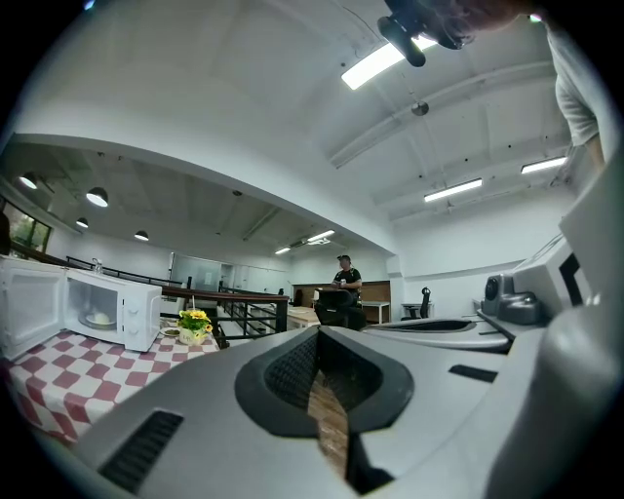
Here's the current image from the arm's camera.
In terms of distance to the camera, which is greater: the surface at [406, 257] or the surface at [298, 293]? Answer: surface at [298, 293]
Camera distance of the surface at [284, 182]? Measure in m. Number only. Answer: 1.75
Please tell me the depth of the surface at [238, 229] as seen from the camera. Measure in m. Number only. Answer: 4.98
